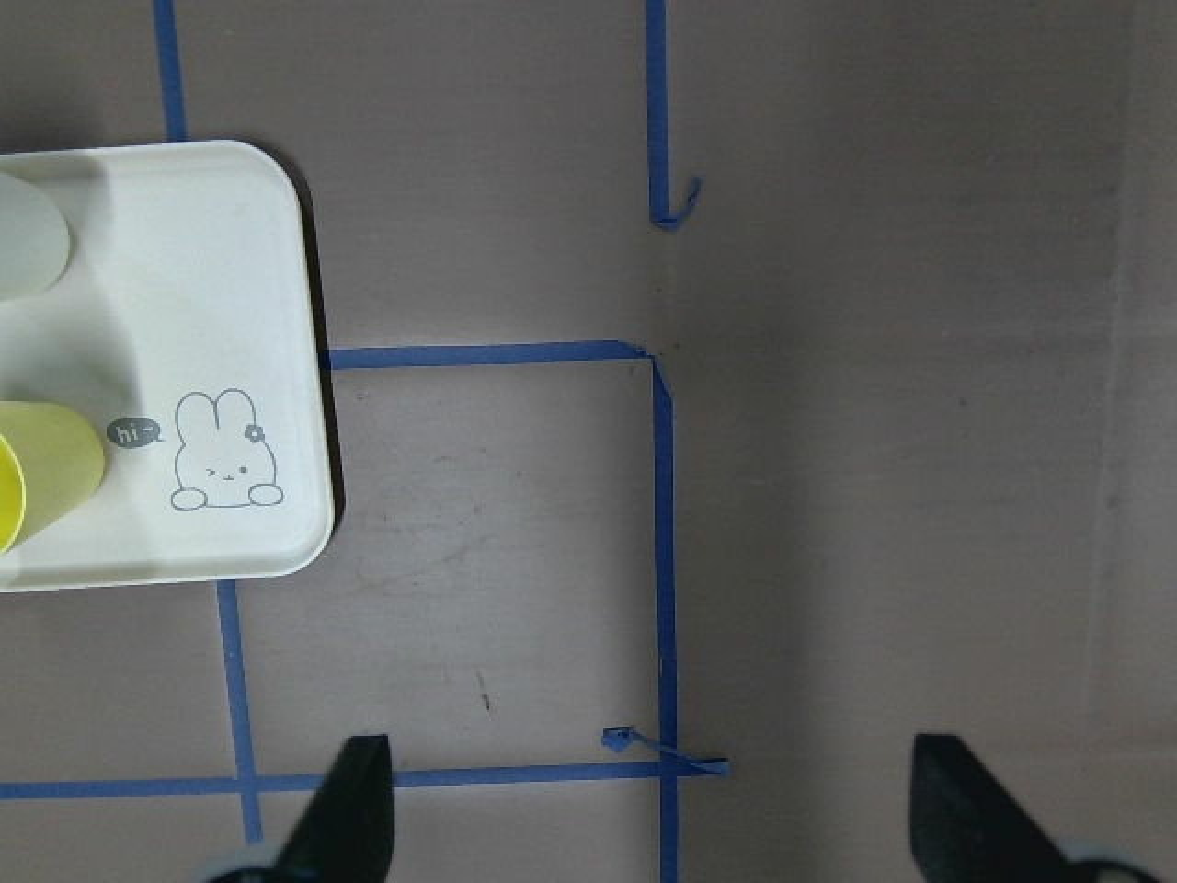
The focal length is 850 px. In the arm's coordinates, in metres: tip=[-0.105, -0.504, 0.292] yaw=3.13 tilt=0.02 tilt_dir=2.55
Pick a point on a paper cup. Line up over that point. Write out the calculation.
Paper cup: at (34, 234)
Where the gripper would land: (609, 482)
Gap right in the picture ~ -0.270 m
Gap up in the picture ~ 0.132 m
Picture right, in the arm's axes = (cos(yaw), sin(yaw)) = (cos(3.13), sin(3.13)) = (-1.000, 0.012)
Picture up, in the arm's axes = (-sin(yaw), cos(yaw)) = (-0.012, -1.000)
Move = gap right * picture right + gap up * picture up = -0.270 * (-1.000, 0.012) + 0.132 * (-0.012, -1.000) = (0.268, -0.135) m
Target = tip + move = (-0.105, -0.504) + (0.268, -0.135) = (0.163, -0.639) m
Distance to move = sqrt(0.268**2 + (-0.135)**2) = 0.300 m
Lined up before the move (within 0.02 m)? 0.300 >= 0.02, so no
